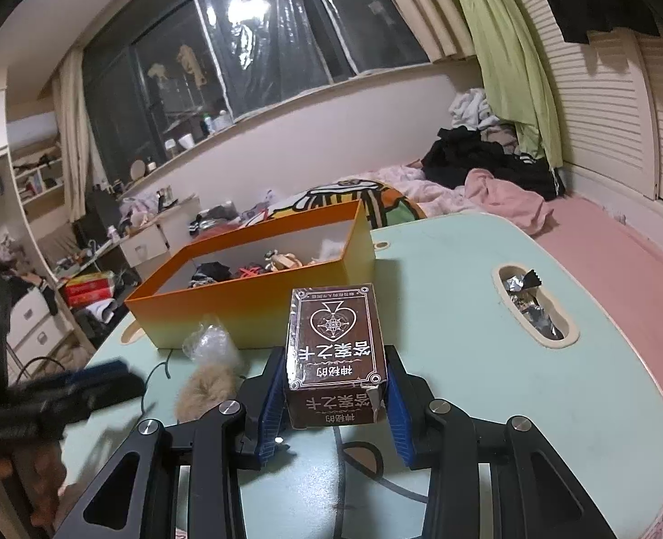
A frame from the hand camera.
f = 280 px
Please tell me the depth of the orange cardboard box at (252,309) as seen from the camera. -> ~194 mm
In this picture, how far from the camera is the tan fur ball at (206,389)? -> ~158 mm
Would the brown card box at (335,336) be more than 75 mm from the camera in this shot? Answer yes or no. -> Yes
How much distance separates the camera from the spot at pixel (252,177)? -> ~1497 mm
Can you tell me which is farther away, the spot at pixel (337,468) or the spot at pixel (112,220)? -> The spot at pixel (112,220)
